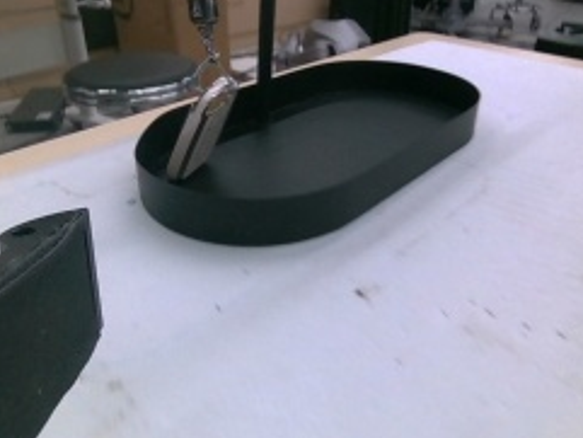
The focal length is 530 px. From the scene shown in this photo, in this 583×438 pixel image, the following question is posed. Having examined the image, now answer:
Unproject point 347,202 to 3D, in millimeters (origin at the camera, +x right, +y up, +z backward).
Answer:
(31, 10, -294)

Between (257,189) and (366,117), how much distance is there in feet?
0.513

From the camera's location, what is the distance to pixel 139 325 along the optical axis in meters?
0.234

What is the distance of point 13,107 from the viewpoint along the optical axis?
7.832ft

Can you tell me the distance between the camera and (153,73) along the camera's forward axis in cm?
123.0

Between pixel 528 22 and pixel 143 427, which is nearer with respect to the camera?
pixel 143 427

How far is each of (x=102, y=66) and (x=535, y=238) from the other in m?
1.226

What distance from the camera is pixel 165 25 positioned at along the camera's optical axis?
219.8cm

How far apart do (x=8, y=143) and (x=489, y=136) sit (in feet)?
6.823

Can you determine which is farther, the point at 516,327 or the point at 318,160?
the point at 318,160

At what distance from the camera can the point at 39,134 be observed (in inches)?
83.84

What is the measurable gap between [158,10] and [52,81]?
0.698 meters

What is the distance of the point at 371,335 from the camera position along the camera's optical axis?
23.0 cm

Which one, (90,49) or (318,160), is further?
(90,49)

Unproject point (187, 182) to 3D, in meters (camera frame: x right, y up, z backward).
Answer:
(-0.069, 0.024, -0.347)

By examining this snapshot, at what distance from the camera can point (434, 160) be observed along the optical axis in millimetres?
366

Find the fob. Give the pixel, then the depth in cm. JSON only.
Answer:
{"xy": [201, 131], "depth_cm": 33.8}

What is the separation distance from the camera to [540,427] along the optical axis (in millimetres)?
190
